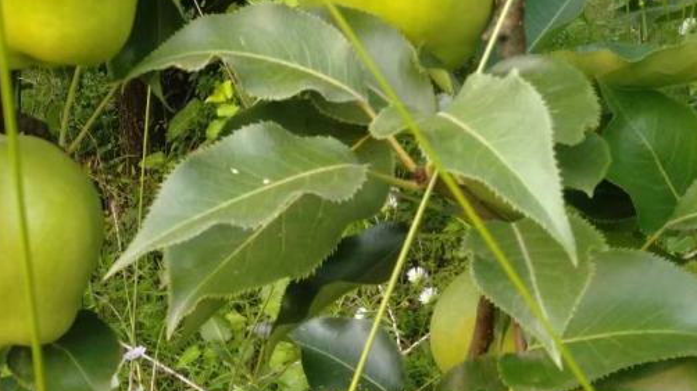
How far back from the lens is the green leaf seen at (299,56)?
48.5 cm
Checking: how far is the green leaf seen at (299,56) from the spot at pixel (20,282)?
10.6 cm
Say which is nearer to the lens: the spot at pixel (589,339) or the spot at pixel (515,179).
the spot at pixel (515,179)
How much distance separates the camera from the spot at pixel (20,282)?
48.0 cm
